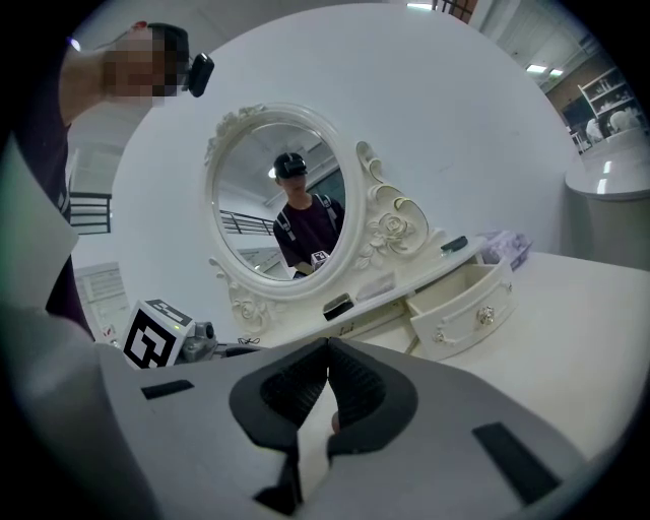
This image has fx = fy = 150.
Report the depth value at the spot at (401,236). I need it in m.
It's 0.347 m away.
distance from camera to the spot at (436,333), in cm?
About 16.5 cm from the camera.
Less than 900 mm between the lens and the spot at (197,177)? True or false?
true
